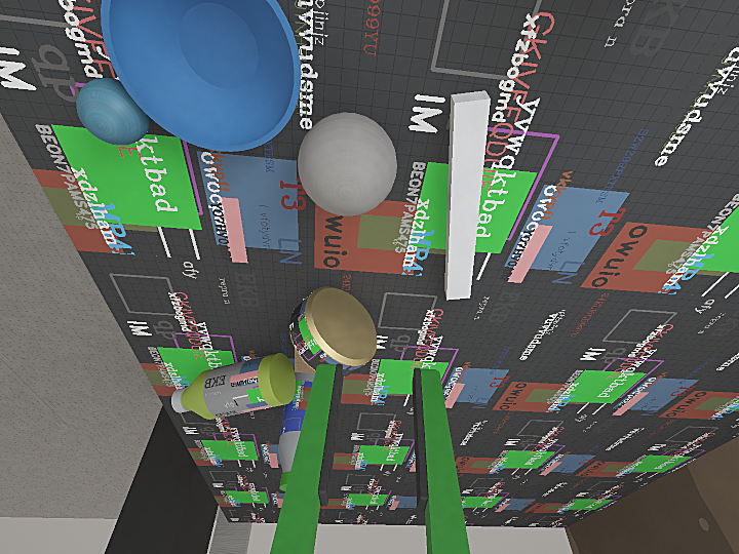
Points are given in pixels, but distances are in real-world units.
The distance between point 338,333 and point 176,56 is 236 millimeters.
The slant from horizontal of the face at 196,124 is 54 degrees.
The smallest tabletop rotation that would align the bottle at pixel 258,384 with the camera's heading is 70 degrees.
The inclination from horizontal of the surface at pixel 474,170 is 0 degrees.
